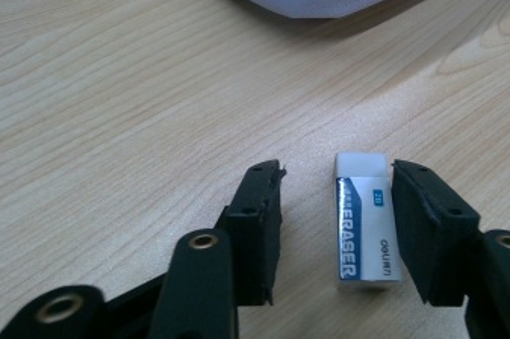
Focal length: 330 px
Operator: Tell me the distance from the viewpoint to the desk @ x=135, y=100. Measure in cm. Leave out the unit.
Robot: 13.6
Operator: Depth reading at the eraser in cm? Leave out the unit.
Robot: 8.9
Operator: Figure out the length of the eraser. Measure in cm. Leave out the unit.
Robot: 4.2
